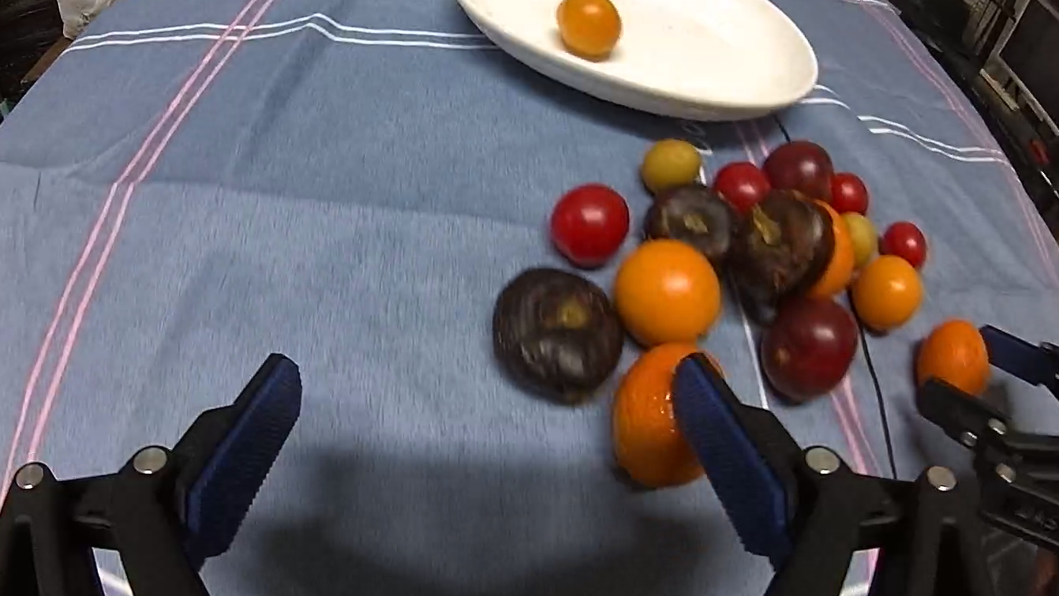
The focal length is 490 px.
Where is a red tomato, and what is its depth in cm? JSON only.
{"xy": [591, 216], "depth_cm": 17.3}
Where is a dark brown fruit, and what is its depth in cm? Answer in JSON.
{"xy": [555, 327], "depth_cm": 14.5}
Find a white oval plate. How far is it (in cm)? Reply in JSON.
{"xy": [705, 49], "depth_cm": 29.6}
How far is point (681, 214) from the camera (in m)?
0.18
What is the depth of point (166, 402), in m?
0.14
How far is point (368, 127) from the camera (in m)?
0.22
